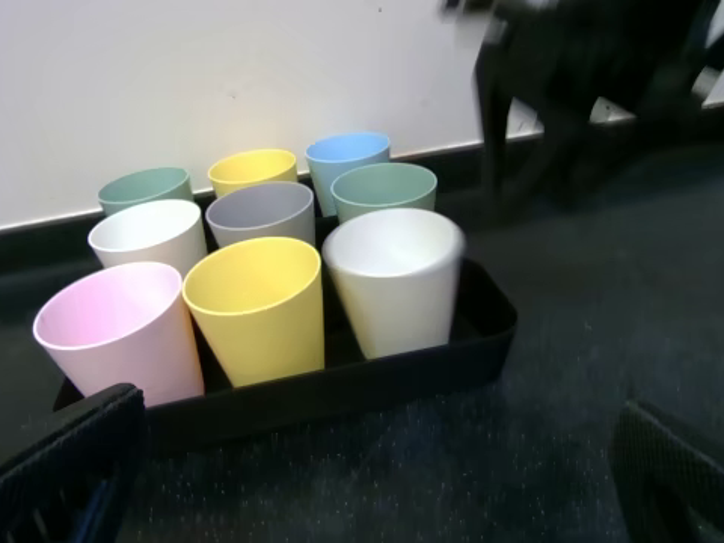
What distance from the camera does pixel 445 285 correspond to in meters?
0.286

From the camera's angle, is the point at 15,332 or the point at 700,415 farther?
the point at 15,332

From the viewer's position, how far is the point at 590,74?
19.3cm

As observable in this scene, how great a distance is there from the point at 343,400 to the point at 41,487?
0.727ft

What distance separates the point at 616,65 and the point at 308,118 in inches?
13.52

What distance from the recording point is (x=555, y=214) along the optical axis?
18.94 inches

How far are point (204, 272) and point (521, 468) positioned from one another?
0.695 ft

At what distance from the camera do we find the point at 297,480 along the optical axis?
0.262 metres

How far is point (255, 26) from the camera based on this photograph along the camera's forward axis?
441 millimetres

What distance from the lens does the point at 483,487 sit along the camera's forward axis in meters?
0.247

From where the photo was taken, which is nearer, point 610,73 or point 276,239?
point 610,73

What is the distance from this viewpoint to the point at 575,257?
410 mm

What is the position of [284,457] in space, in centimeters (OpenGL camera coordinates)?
(-4.4, -10.5, -27.5)

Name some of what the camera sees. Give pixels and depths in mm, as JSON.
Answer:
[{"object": "black tray", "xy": [487, 320], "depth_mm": 328}]

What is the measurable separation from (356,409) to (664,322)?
0.215 meters

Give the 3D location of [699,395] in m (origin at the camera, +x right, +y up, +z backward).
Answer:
(0.191, -0.071, -0.279)

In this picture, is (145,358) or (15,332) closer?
(145,358)

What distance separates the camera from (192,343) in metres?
0.292
